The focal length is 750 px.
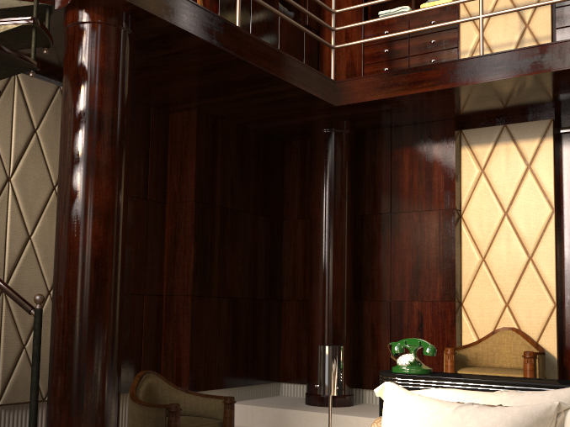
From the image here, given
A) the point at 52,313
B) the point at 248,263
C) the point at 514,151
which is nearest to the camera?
the point at 52,313

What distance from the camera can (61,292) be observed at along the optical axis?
314 cm

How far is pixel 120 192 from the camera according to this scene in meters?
3.27

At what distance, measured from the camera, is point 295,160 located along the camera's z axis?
5.68m

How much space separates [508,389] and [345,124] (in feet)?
9.46

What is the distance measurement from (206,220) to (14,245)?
135cm

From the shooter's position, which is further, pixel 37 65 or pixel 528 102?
pixel 528 102

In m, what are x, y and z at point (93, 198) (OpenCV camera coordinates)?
(-0.82, -0.06, 3.18)

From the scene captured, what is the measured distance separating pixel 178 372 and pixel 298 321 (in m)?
1.14

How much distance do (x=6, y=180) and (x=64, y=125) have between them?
0.82 meters

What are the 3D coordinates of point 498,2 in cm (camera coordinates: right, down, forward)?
(142, -140, 507)

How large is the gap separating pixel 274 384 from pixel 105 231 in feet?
8.79

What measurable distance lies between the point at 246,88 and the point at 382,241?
4.95ft

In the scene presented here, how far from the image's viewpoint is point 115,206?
10.6 feet

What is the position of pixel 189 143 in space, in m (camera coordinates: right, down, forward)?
(-0.63, -0.46, 4.88)

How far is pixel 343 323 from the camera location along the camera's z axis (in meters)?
4.96

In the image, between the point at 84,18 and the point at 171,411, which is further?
the point at 171,411

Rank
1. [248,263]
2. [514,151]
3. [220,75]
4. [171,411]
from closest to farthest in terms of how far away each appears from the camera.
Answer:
1. [171,411]
2. [220,75]
3. [514,151]
4. [248,263]

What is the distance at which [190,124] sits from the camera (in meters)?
4.89

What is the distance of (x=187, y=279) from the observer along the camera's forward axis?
4.75m

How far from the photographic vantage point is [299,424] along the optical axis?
15.2 ft

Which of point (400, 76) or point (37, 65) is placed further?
point (400, 76)

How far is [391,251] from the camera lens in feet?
16.9
